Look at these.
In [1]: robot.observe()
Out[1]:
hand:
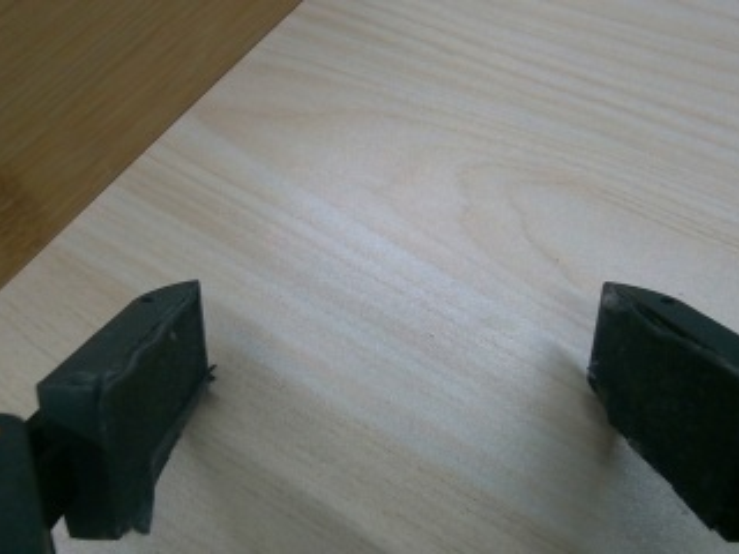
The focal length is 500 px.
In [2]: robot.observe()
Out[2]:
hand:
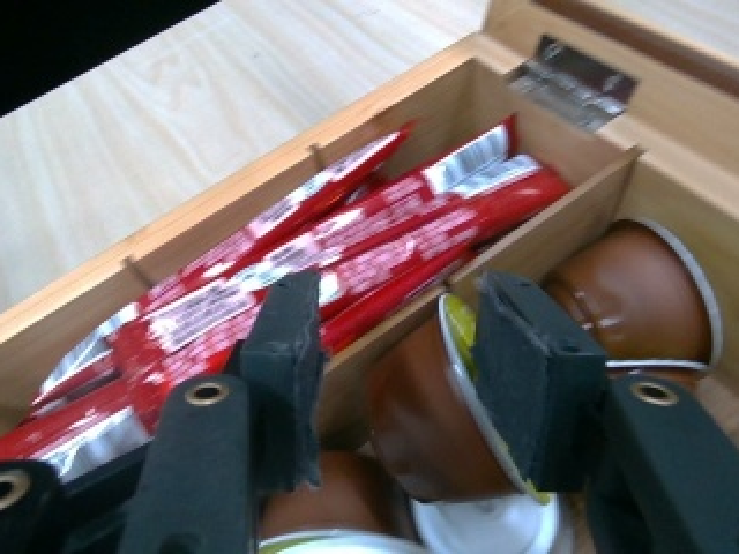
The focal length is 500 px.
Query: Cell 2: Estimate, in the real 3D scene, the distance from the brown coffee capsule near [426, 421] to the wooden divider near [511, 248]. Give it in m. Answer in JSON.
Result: {"value_m": 0.06}
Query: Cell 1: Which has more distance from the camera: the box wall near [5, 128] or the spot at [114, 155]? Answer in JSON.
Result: {"value": "spot at [114, 155]"}
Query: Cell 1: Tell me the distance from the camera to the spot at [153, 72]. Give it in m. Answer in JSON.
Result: {"value_m": 0.12}
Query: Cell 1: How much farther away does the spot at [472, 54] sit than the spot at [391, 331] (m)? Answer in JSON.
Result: {"value_m": 0.05}
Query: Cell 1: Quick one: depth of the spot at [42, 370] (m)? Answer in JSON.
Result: {"value_m": 0.10}
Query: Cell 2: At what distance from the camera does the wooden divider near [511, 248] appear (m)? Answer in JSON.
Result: {"value_m": 0.14}
